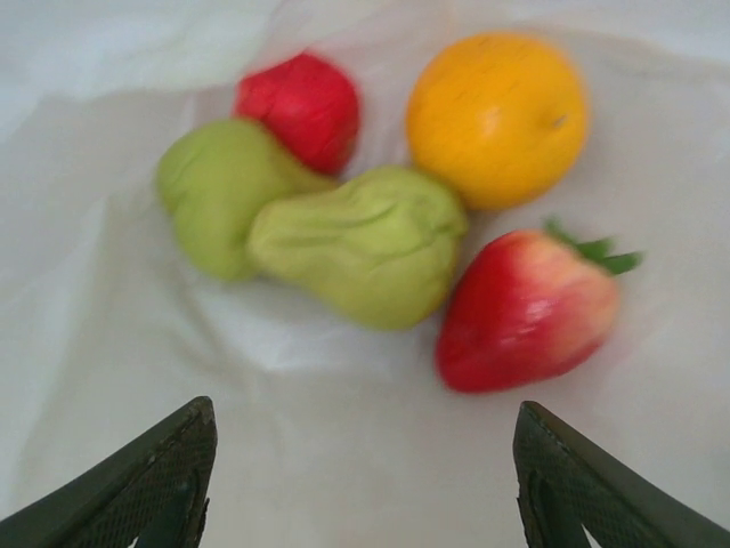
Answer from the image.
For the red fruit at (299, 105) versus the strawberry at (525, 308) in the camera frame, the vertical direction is up.
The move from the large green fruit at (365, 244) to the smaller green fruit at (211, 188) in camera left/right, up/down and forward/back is 6.1 cm left, 2.3 cm up and 1.2 cm forward.
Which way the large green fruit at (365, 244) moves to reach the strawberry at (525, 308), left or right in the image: right.
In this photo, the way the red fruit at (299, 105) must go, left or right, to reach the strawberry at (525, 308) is right.
